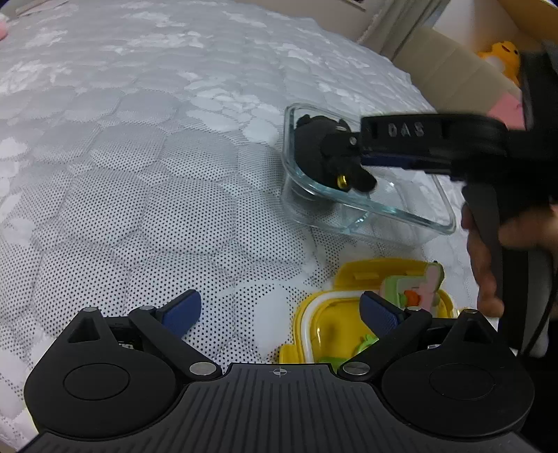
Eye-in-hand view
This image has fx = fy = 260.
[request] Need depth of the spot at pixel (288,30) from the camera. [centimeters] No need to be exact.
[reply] Approximately 67 cm
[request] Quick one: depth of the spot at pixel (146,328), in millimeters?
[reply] Approximately 79 mm
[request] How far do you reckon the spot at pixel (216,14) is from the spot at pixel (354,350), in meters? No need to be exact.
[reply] Approximately 0.89 m
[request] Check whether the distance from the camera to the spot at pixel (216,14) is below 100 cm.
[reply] Yes
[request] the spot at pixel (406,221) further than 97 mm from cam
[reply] Yes
